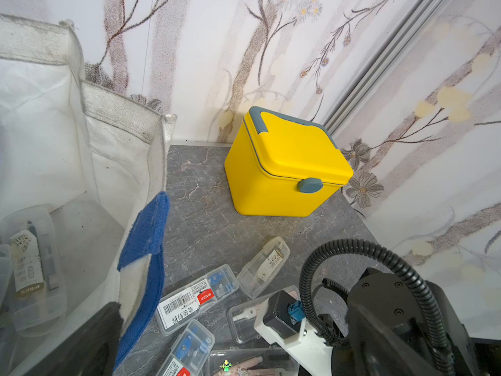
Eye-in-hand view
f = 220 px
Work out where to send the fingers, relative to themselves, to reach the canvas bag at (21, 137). Left 8.3 in; up 1.1 in; forward 6.2 in.
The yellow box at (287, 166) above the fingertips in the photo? Yes.
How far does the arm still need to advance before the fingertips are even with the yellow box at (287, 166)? 10.8 in.
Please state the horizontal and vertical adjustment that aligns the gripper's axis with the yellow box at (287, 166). Right 3.4 in; down 1.9 in.
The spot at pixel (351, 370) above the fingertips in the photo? No.
